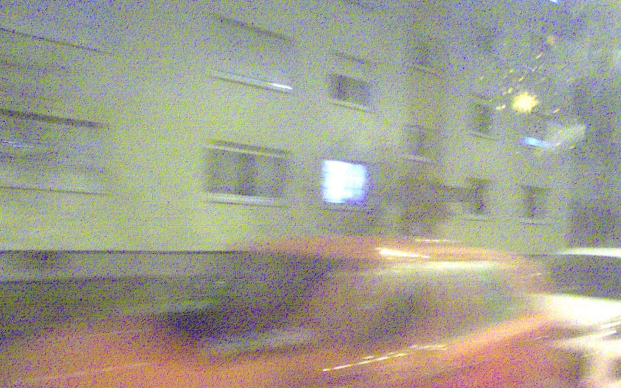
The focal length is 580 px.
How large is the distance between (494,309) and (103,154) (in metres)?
9.83

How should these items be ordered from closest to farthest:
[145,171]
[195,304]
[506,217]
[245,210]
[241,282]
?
[241,282] → [195,304] → [145,171] → [245,210] → [506,217]

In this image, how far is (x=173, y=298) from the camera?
332 centimetres

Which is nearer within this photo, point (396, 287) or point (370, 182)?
point (396, 287)

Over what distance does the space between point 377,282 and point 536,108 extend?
22.5 m

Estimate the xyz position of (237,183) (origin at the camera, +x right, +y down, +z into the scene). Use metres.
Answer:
(-1.84, -0.25, 14.50)

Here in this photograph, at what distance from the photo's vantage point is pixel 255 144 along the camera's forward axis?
1448 cm

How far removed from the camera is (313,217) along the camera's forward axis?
15471 millimetres

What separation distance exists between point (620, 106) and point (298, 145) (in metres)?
26.2

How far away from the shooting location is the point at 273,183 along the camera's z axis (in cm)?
1529

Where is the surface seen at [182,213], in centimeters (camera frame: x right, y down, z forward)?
(-286, 41, 1284)

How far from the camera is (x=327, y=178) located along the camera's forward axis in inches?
625

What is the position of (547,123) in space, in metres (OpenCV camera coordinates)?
(9.22, -2.60, 24.20)

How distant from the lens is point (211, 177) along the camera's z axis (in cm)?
1392

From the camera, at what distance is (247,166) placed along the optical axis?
14726mm

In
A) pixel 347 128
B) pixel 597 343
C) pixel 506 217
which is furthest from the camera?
pixel 506 217

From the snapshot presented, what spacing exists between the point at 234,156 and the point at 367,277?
39.4ft

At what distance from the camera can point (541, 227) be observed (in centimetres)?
2344

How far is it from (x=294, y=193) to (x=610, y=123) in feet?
84.8

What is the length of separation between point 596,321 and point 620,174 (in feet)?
106

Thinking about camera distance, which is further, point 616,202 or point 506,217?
point 616,202

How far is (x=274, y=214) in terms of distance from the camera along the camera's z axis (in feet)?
47.9

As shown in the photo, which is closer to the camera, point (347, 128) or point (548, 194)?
point (347, 128)
